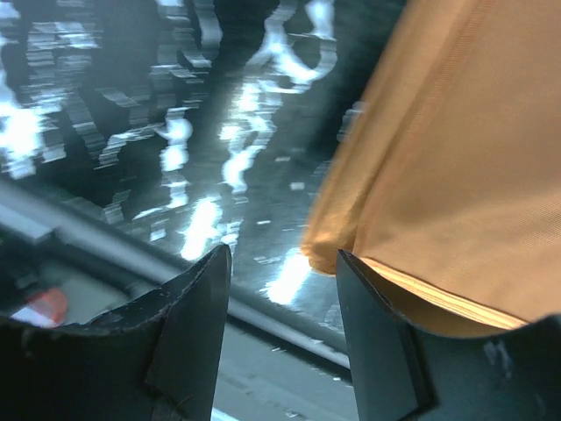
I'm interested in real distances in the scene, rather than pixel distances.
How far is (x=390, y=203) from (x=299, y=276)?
0.242 ft

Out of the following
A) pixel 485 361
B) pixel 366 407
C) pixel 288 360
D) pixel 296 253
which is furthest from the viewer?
pixel 288 360

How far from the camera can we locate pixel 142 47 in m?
0.15

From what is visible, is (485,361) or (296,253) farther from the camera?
(296,253)

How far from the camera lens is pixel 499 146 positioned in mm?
128

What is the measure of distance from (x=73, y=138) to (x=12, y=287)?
12.9 cm

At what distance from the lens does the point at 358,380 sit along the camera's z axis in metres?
0.10

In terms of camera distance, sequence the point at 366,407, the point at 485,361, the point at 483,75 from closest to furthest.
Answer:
the point at 485,361
the point at 366,407
the point at 483,75

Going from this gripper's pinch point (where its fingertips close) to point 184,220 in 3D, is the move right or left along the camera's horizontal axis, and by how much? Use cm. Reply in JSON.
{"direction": "left", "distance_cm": 5.5}

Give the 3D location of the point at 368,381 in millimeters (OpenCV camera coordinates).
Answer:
(23, 45, 93)

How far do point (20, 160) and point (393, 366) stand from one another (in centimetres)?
22.6

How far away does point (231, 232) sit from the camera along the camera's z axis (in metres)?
0.19

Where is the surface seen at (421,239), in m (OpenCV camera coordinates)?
(0.064, 0.012, 0.161)

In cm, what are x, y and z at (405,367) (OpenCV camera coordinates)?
(2.3, 2.9, 6.4)

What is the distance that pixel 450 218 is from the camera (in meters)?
0.15

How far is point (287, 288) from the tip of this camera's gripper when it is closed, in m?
0.06

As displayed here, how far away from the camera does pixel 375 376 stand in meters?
0.09

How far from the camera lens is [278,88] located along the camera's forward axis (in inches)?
5.62

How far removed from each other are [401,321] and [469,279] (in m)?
0.12

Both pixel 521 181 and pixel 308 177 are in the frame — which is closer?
pixel 521 181

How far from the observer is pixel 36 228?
22.8 cm

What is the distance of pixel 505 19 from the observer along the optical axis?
0.356 feet

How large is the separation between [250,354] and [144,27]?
21.1 centimetres

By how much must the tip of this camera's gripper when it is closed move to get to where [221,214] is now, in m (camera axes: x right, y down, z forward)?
(-0.032, -0.019, 0.037)

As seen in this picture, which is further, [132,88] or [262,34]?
[132,88]

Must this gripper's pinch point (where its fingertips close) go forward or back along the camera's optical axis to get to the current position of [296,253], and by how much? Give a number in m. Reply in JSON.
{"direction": "forward", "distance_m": 0.039}

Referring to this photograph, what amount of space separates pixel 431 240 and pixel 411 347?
110 mm
